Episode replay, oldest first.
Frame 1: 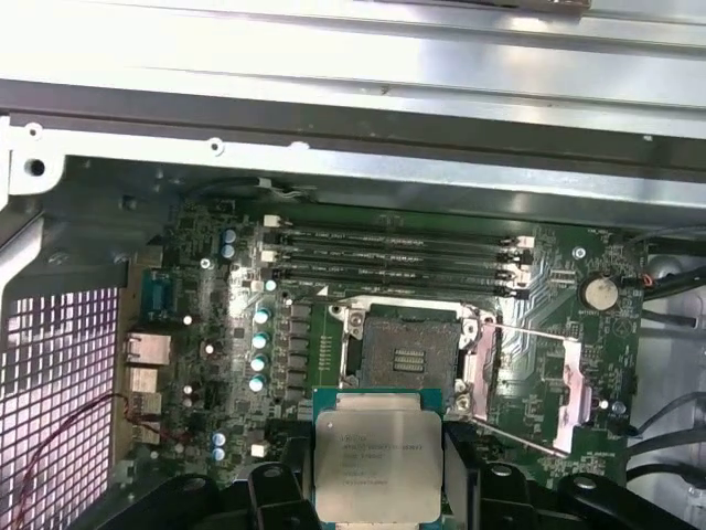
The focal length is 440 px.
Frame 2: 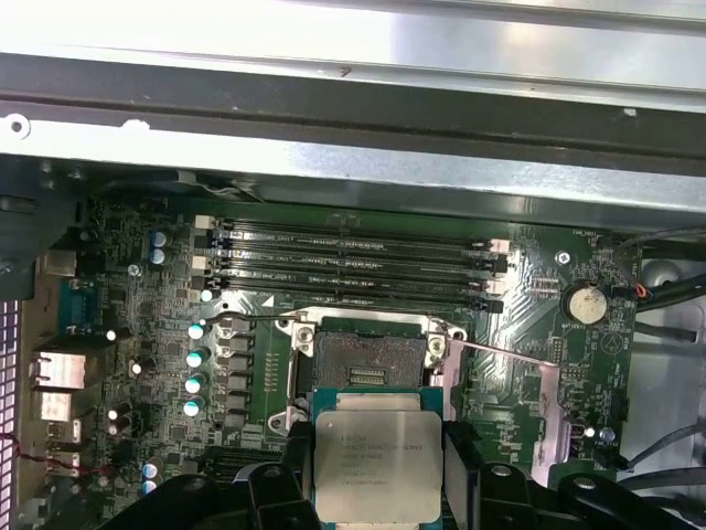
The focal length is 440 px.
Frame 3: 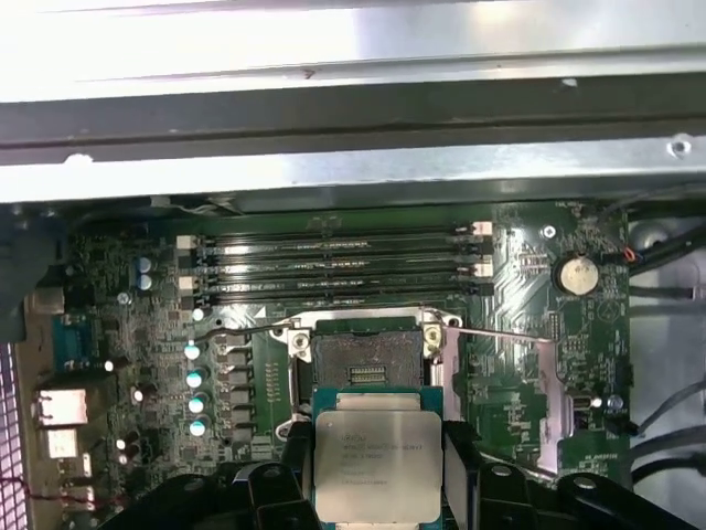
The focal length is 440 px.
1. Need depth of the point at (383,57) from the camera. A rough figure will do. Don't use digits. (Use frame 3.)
twenty-five centimetres
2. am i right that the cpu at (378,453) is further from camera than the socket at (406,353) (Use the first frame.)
no
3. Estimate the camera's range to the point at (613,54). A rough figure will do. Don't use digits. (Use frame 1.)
twenty-nine centimetres
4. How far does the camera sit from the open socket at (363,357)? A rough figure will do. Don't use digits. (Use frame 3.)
twenty-three centimetres
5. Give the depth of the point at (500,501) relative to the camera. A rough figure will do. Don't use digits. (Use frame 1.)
ten centimetres
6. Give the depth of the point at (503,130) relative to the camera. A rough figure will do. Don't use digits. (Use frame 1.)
twelve centimetres
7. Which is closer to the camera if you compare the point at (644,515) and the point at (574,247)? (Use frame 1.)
the point at (644,515)
